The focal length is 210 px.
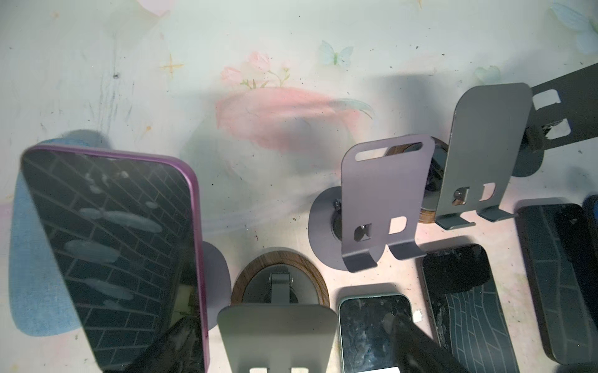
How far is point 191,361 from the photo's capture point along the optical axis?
0.090m

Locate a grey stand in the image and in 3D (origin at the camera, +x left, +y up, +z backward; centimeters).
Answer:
(485,148), at (-15.3, 4.1, -16.4)

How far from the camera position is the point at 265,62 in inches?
9.89

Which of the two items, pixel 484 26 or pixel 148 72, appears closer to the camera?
pixel 148 72

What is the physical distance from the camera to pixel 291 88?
0.247m

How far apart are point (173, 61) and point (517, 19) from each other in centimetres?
44.7

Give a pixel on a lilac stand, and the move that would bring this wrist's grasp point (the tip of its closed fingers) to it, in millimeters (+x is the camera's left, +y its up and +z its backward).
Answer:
[385, 200], offset (-64, 53, -46)

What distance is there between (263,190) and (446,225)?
17.0cm

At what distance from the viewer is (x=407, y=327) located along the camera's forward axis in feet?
0.266

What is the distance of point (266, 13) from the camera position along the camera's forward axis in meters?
0.264

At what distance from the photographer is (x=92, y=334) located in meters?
0.124

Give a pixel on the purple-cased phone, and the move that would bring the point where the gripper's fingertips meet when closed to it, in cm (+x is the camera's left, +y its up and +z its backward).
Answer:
(123, 258), offset (8.2, 2.6, -0.9)

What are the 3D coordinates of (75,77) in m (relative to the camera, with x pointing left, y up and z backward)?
(0.242, 0.134, -0.236)

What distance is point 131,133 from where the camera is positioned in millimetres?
228

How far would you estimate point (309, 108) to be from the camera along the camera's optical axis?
0.799ft

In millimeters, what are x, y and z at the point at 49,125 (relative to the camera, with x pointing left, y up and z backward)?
(259, 80, -225)

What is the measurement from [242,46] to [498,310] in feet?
1.275

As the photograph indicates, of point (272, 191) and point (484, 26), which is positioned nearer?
point (272, 191)

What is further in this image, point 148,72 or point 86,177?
point 148,72

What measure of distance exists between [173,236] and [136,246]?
19 millimetres

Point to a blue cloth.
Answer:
[35,283]
